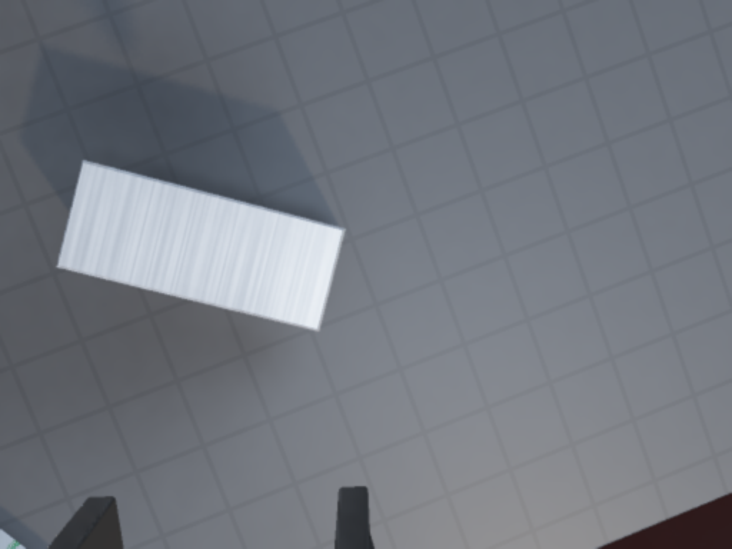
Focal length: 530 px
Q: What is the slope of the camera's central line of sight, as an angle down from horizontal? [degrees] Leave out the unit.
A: 85
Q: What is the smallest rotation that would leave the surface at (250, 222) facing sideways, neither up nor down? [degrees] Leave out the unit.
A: 90
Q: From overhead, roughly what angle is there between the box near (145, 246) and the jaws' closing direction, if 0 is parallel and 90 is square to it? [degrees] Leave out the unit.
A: 17
